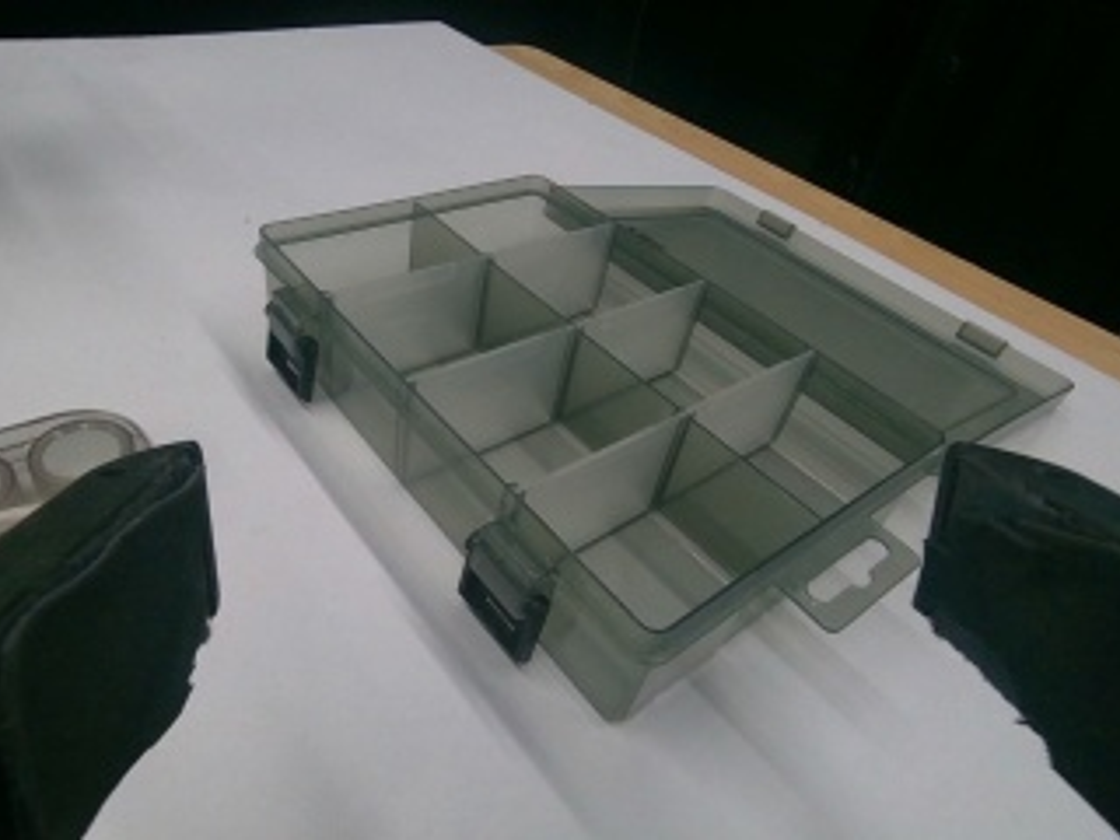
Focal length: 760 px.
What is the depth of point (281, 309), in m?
0.25
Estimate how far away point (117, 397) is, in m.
0.25
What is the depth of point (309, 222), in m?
0.27
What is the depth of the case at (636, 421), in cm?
24.3
